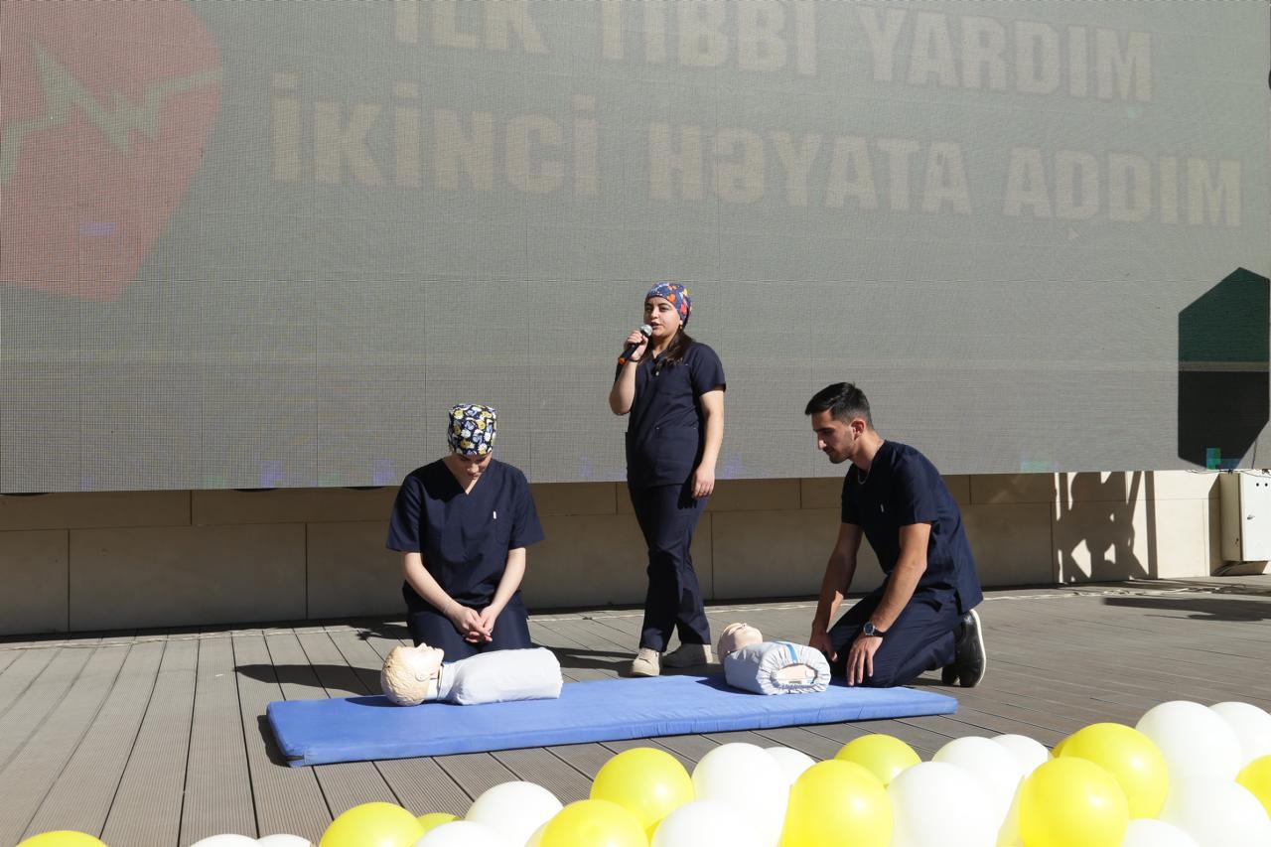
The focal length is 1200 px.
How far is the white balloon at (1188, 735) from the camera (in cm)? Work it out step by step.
Opposite edges: (1135, 726), (1231, 727)
True size ≈ 13.7 cm
Apparent size = √((1231 - 1135)² + (727 - 726)²) = 96 px
Depth = focal length × true size / apparent size = 1200 × 13.7 / 96 = 171.2 cm
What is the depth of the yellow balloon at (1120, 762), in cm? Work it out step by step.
Opposite edges: (1066, 738), (1159, 815)
True size ≈ 15.5 cm
Apparent size = √((1159 - 1066)² + (815 - 738)²) = 121 px
Depth = focal length × true size / apparent size = 1200 × 15.5 / 121 = 153.7 cm
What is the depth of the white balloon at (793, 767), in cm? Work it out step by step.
Opposite edges: (768, 747), (793, 783)
True size ≈ 5.9 cm
Apparent size = √((793 - 768)² + (783 - 747)²) = 44 px
Depth = focal length × true size / apparent size = 1200 × 5.9 / 44 = 160.9 cm
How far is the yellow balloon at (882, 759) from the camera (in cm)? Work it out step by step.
Opposite edges: (835, 756), (920, 762)
True size ≈ 11.6 cm
Apparent size = √((920 - 835)² + (762 - 756)²) = 85 px
Depth = focal length × true size / apparent size = 1200 × 11.6 / 85 = 163.8 cm
